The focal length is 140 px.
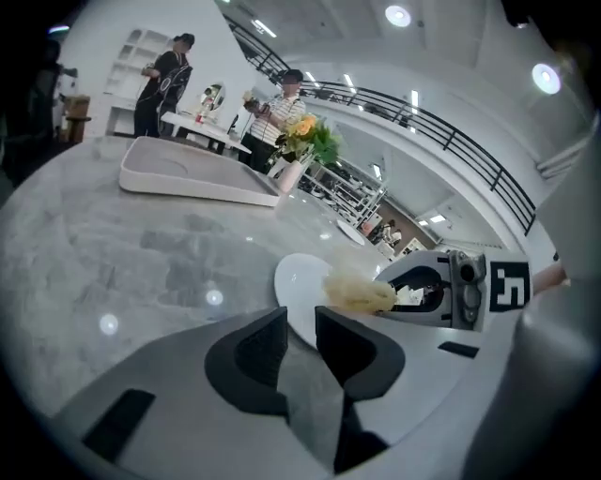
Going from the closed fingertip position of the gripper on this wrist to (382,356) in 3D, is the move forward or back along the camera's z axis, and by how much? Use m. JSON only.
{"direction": "back", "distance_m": 0.068}

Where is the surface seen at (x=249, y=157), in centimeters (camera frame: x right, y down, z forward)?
(-44.1, -69.7, 105.5)

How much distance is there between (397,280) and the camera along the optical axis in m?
0.14

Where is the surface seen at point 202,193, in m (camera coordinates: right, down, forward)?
(-0.150, -0.070, 0.184)

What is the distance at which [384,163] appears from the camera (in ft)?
10.94

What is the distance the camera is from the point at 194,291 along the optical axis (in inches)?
3.75

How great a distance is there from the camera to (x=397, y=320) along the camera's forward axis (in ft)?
0.41

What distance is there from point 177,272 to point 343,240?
1.482 feet

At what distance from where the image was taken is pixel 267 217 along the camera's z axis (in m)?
0.28

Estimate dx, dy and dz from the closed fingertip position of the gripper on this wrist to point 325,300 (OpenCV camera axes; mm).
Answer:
(24, 29, 72)

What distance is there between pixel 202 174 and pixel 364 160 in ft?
15.21

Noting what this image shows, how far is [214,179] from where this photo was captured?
250 millimetres

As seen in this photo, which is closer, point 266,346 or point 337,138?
point 266,346

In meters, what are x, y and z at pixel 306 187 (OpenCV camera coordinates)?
(0.127, -1.426, 3.689)

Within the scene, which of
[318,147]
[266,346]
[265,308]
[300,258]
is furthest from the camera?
[318,147]

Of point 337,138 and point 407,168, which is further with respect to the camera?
point 407,168

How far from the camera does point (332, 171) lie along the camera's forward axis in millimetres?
3187

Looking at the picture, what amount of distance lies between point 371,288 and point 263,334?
0.11 m

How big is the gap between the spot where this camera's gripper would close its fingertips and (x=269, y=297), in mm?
50

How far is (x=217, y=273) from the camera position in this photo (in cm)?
12.1

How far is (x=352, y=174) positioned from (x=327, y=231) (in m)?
3.15

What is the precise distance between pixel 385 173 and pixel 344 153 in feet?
4.63

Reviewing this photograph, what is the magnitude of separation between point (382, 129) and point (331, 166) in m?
1.43

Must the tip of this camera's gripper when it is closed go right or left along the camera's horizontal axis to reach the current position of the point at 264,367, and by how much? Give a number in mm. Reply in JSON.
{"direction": "left", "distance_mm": 29}

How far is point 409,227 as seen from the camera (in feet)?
13.77

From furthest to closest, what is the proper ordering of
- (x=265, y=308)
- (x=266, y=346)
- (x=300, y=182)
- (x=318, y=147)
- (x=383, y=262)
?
(x=300, y=182) → (x=383, y=262) → (x=318, y=147) → (x=265, y=308) → (x=266, y=346)

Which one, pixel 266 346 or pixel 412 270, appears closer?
pixel 266 346
